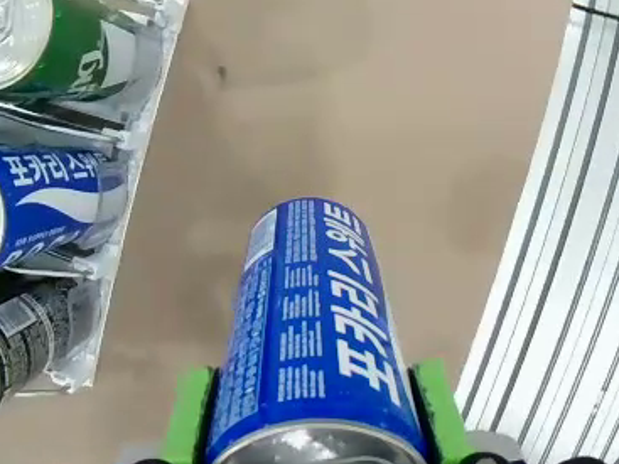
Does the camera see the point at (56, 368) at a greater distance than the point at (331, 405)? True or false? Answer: true
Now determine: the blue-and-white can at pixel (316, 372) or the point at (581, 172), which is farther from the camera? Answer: point at (581, 172)
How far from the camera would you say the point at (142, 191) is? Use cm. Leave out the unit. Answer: 35.2
